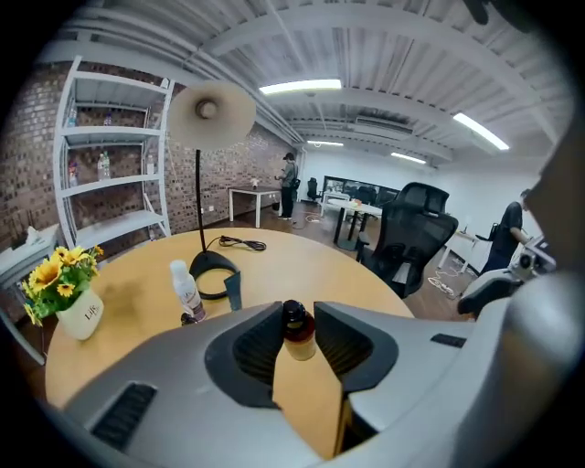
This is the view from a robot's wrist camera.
Prompt: For this photo, is point 300,298 or the small amber bottle at 297,334 closer to the camera?
Response: The small amber bottle at 297,334

Prompt: For this photo, is the teal bottle at 232,291 or point 207,168 closer to the camera?
Response: The teal bottle at 232,291

Prompt: For this photo, is point 182,266 or point 260,176 closer to the camera?
Response: Point 182,266

Prompt: For this photo, is point 313,168 or the white bottle at 186,291 closer to the camera?
Response: The white bottle at 186,291

Prompt: For this photo, is point 204,198 or point 198,235 closer to the camera?
Response: Point 198,235

Prompt: Kindly provide the distance between the white bottle at 186,291 and the small amber bottle at 297,334. Round it.
Response: 22 cm

